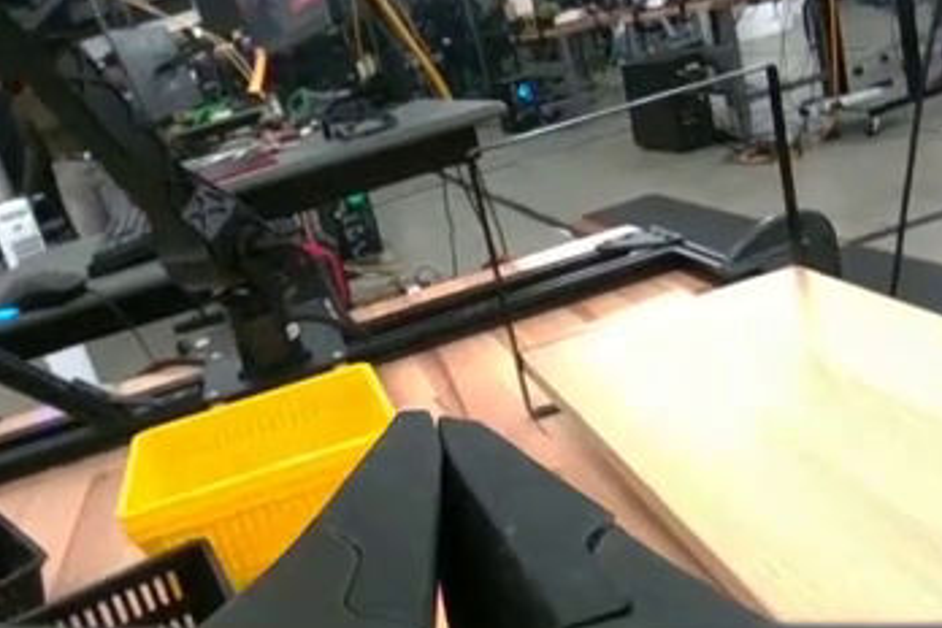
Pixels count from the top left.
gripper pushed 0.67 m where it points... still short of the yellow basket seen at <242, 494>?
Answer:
No
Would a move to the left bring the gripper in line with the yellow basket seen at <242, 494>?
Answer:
Yes
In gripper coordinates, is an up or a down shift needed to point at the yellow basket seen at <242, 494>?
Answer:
Down
